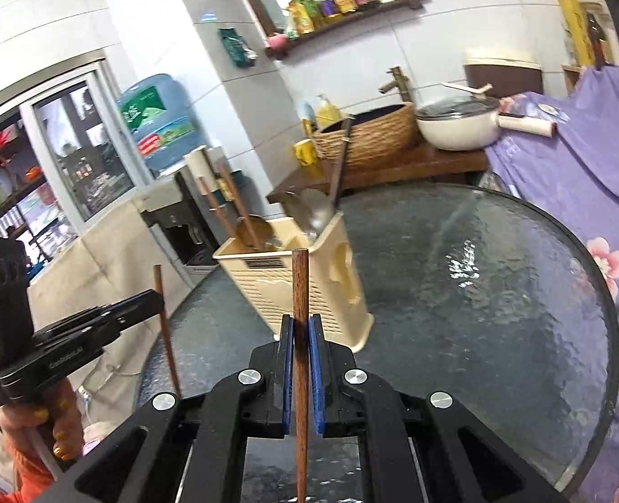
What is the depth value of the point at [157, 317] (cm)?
112.2
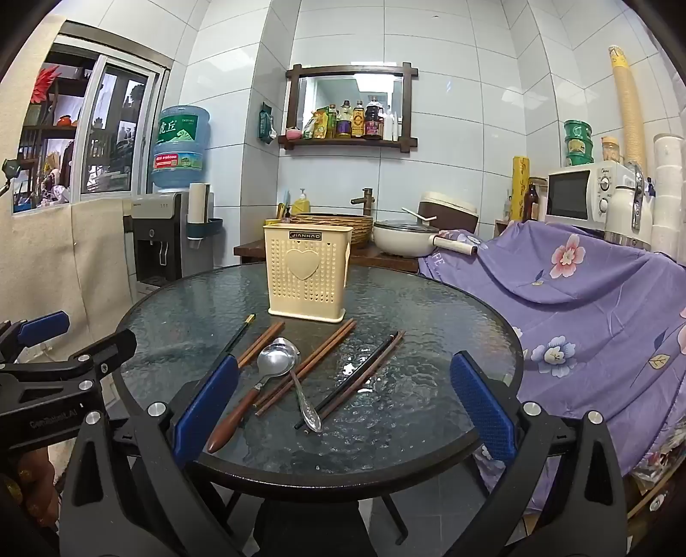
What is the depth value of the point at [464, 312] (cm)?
51.2
